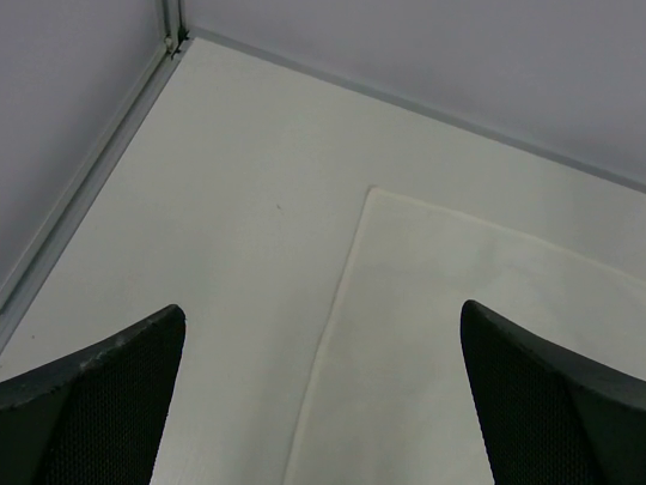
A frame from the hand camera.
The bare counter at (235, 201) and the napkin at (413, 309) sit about 243mm from each other.
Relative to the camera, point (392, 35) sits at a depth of 616mm.
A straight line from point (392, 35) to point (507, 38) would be 143mm long.
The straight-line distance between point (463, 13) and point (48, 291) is 562mm.
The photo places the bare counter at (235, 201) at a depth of 558mm.
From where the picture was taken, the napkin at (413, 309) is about 533mm away.
